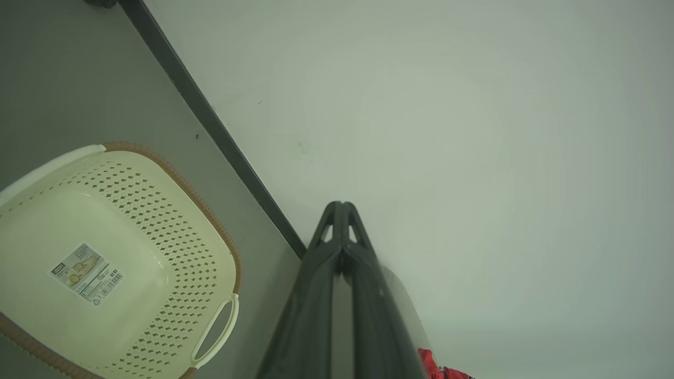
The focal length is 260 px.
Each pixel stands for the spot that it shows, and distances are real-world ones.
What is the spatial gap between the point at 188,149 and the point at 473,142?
2.044 feet

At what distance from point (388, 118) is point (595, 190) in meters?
0.481

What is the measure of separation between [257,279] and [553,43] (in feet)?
2.630

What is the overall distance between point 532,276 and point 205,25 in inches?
39.63

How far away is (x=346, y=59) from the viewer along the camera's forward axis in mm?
468

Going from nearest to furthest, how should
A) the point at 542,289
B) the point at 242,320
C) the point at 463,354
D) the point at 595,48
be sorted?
the point at 595,48 < the point at 242,320 < the point at 542,289 < the point at 463,354

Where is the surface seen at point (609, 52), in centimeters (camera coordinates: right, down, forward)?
(44.6, -24.7, 39.1)

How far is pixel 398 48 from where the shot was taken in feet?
1.467

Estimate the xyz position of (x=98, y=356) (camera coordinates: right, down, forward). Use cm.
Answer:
(-35.0, 22.5, 34.8)

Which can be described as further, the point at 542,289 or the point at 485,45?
the point at 542,289

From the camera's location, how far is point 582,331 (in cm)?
84.7

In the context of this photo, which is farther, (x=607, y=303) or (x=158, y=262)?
(x=607, y=303)

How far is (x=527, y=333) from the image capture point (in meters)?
0.892

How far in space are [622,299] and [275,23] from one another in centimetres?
117.7

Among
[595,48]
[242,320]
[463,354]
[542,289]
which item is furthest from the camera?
[463,354]

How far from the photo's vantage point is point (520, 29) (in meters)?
0.401

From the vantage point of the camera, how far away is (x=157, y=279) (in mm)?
450

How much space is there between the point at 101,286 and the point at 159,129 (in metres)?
0.319

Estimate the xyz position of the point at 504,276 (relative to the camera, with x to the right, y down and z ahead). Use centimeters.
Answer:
(48.1, 21.7, 73.5)

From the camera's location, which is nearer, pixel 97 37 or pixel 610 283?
pixel 97 37

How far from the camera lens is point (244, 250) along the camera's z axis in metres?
0.669

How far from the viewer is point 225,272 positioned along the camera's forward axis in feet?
1.444

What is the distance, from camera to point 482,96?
0.471 metres
